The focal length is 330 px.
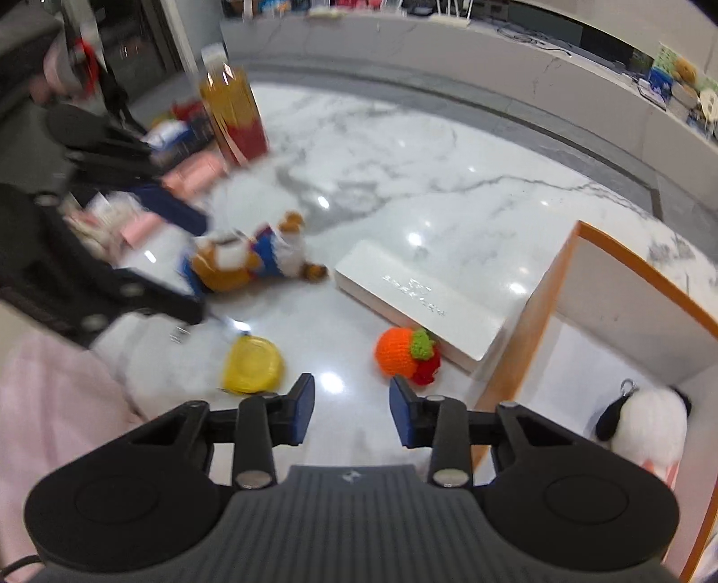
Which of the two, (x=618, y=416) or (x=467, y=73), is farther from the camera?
(x=467, y=73)

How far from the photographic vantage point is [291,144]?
0.456 metres

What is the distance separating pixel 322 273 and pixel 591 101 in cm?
151.2

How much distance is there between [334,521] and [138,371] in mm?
339

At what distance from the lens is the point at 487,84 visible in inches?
49.12

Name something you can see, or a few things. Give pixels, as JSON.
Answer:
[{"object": "white panda plush", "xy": [646, 426]}]

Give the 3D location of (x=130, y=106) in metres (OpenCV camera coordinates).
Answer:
(-1.623, -1.430, 1.718)

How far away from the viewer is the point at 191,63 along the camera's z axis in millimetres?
1806

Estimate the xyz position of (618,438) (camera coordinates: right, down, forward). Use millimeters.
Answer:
(216, 111, 194)

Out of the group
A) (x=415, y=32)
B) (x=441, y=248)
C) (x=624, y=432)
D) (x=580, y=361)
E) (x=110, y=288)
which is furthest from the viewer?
(x=415, y=32)

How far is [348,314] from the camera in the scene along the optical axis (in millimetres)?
309

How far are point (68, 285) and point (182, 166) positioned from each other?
40.3cm

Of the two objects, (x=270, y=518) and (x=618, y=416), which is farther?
(x=618, y=416)

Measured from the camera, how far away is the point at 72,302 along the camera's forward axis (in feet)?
0.320

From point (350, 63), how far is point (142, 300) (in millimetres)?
1920

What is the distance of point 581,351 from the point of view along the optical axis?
0.264 metres

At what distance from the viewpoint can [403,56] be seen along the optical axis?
1348 mm

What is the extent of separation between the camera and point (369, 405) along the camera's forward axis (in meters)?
0.267
